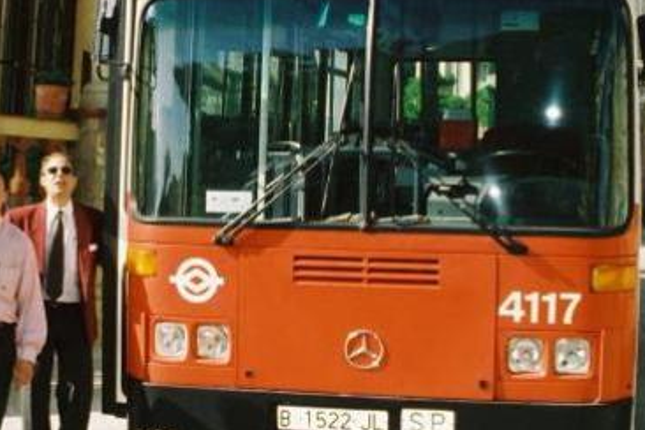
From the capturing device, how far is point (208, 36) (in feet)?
22.3

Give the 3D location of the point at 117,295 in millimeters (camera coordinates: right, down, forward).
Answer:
(-1027, 401, 7128)

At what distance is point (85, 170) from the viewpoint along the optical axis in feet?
39.4

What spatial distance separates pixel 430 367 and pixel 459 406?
8.4 inches

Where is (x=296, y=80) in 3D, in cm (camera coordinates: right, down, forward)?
(-12, -63, 664)

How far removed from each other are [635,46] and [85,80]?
8.02 metres

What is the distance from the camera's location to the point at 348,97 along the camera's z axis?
21.5ft

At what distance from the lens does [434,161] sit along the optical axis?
6534 millimetres

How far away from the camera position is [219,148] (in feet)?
22.0

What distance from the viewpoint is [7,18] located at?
15941 mm

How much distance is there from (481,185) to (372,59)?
766 mm

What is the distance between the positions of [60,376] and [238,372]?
4.10ft

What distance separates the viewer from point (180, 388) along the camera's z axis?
6.74m

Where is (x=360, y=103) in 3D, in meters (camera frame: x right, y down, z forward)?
(0.17, -0.51, 6.54)

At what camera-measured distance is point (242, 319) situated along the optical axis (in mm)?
6713

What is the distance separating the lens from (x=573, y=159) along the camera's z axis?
6495 millimetres

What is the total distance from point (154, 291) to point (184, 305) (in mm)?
168

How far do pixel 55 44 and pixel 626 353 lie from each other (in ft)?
41.9
